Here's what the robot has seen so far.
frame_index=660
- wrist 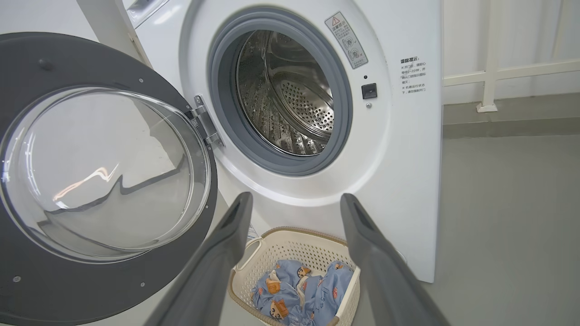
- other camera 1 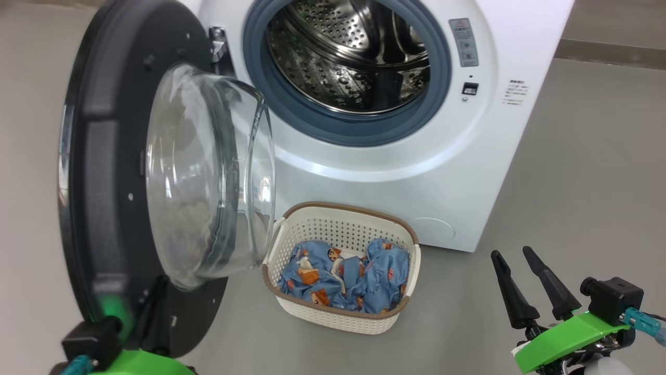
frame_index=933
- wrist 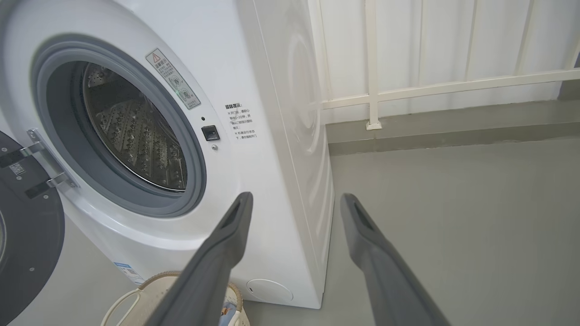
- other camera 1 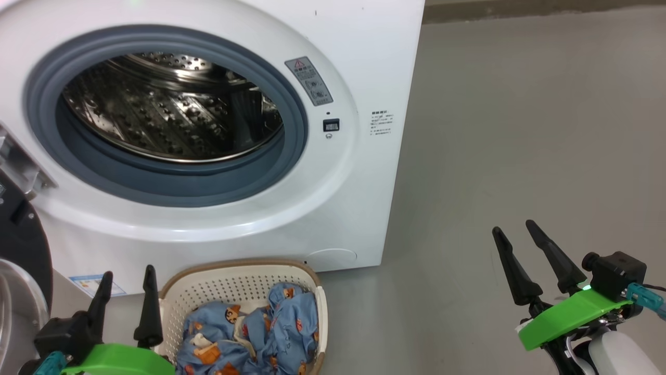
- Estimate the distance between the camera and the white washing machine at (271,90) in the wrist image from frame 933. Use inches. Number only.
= 10.6
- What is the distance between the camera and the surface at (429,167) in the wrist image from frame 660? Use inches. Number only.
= 13.1
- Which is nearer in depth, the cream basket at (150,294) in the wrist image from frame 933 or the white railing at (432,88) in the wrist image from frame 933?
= cream basket
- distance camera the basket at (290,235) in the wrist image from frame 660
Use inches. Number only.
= 23.5
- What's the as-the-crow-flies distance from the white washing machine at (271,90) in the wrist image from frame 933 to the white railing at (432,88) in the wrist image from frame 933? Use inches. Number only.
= 36.1
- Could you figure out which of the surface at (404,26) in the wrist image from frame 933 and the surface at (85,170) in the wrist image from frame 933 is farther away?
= surface at (404,26) in the wrist image from frame 933
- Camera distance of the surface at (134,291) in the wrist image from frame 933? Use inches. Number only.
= 19.3
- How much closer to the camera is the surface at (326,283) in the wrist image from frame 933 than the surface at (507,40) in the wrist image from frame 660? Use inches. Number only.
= 9.4
